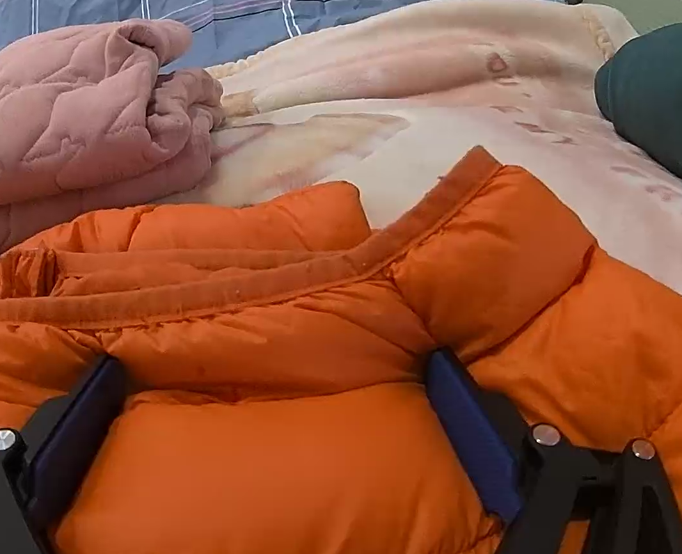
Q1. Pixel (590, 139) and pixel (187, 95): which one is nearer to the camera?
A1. Pixel (187, 95)

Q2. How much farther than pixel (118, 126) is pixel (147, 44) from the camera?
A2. 4 cm

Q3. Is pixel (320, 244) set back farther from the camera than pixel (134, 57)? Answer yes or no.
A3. No

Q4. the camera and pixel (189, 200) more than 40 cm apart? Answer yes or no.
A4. No

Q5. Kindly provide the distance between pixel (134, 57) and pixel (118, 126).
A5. 7 cm

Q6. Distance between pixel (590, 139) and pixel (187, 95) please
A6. 30 cm

